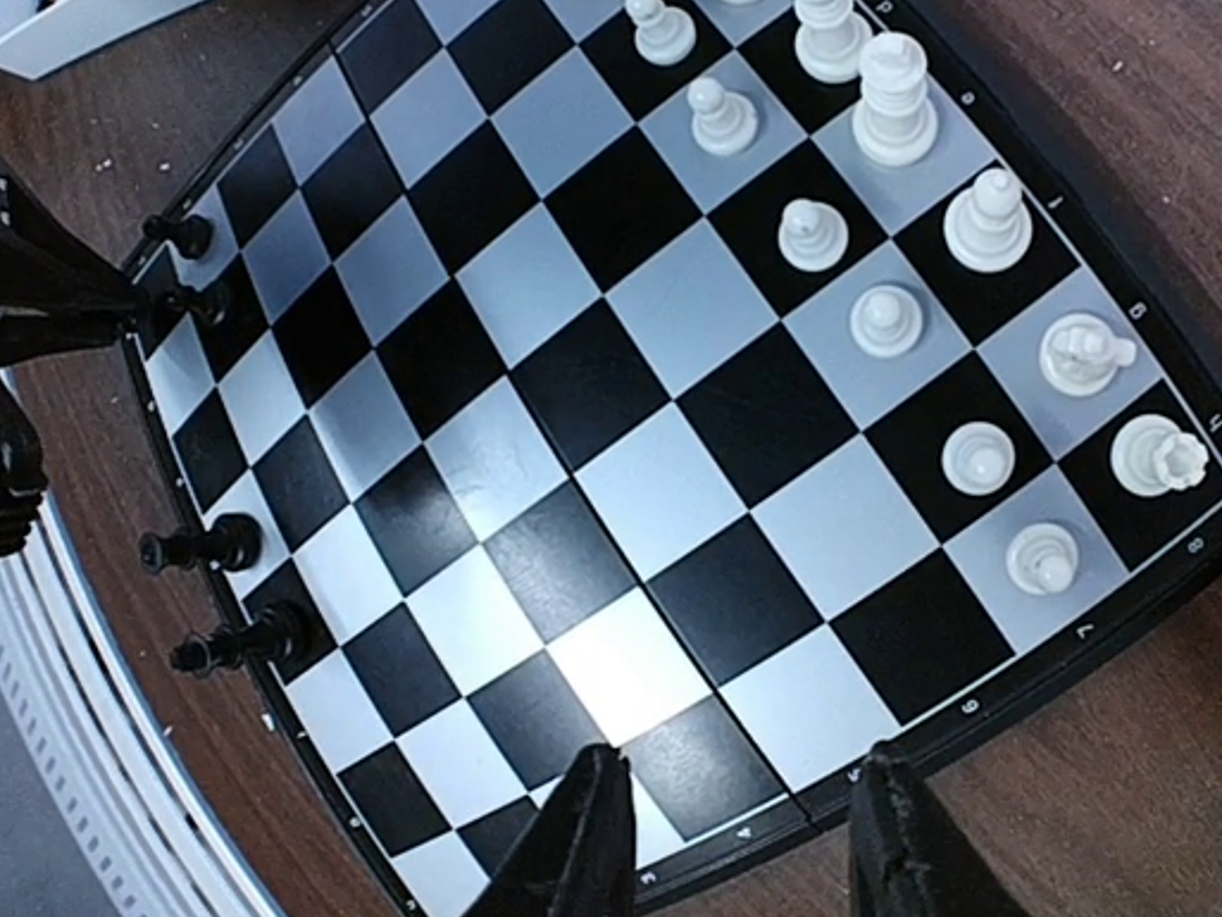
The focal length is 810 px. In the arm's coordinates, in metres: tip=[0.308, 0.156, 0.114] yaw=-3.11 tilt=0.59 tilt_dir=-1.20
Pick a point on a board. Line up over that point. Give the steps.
Board: pixel (584, 482)
Going straight down, the gripper lands at: (824, 635)
Error right in the picture ≈ -0.057 m
Error up in the picture ≈ 0.036 m
Picture right, in the arm's axes = (cos(yaw), sin(yaw)) = (cos(-3.11), sin(-3.11)) = (-1.000, -0.032)
Picture up, in the arm's axes = (-sin(yaw), cos(yaw)) = (0.032, -1.000)
Move = error right × picture right + error up × picture up = -0.057 × (-1.000, -0.032) + 0.036 × (0.032, -1.000) = (0.058, -0.034) m
New position = tip + move = (0.308, 0.156) + (0.058, -0.034) = (0.366, 0.122) m
Distance to move = √(0.058² + (-0.034)²) = 0.067 m
Lined up to begin with (within 0.02 m)? 0.067 ≥ 0.02, so no
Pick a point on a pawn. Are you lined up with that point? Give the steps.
Pawn: pixel (663, 29)
Going straight down, the gripper lands at: (824, 635)
Error right in the picture ≈ -0.033 m
Error up in the picture ≈ 0.146 m
Picture right, in the arm's axes = (cos(yaw), sin(yaw)) = (cos(-3.11), sin(-3.11)) = (-1.000, -0.032)
Picture up, in the arm's axes = (-sin(yaw), cos(yaw)) = (0.032, -1.000)
Move = error right × picture right + error up × picture up = -0.033 × (-1.000, -0.032) + 0.146 × (0.032, -1.000) = (0.038, -0.145) m
New position = tip + move = (0.308, 0.156) + (0.038, -0.145) = (0.346, 0.011) m
Distance to move = √(0.038² + (-0.145)²) = 0.150 m
Lined up (within 0.02 m)? 0.150 ≥ 0.02, so no
